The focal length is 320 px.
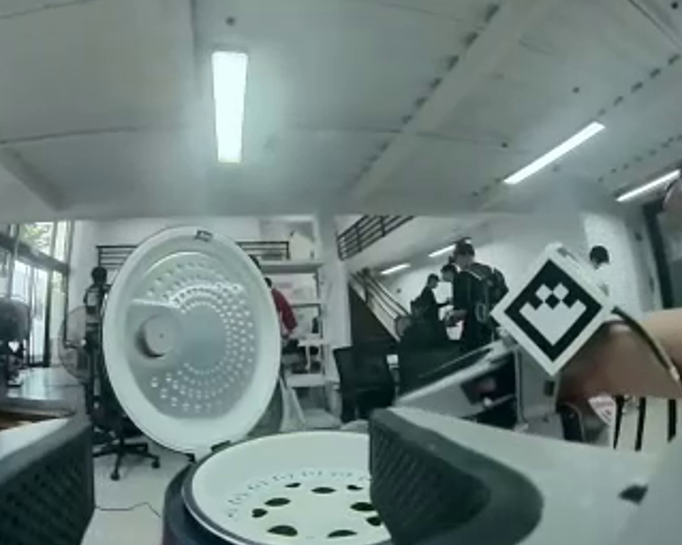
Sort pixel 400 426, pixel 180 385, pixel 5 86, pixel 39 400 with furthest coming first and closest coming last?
1. pixel 39 400
2. pixel 5 86
3. pixel 180 385
4. pixel 400 426

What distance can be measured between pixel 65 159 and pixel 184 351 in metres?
3.30

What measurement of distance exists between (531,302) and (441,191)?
461.4 cm

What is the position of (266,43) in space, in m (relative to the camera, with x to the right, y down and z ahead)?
(-0.386, -1.452, 1.741)

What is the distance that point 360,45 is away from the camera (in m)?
1.93

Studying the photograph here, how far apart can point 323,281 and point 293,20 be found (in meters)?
2.81

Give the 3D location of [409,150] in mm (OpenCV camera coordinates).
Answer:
(727, -1212, 3252)

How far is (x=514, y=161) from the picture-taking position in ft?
12.59

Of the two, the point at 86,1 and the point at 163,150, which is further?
the point at 163,150

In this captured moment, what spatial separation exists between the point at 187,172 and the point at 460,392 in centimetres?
336.5

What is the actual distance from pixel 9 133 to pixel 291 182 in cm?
302.2

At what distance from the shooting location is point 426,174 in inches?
156.69

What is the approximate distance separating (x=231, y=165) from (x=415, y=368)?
252.7cm

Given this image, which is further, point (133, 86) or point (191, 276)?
point (133, 86)

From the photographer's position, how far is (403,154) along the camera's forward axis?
3292 millimetres

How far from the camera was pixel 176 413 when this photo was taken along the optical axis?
0.30 m

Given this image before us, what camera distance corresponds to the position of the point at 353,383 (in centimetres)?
256.3

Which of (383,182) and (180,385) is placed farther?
(383,182)

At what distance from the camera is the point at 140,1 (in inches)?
45.68

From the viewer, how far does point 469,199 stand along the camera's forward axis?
16.100 feet

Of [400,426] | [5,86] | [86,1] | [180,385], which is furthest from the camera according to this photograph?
[5,86]

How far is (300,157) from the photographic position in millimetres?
3202

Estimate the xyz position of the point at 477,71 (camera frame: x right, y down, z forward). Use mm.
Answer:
(1105, -1461, 2244)
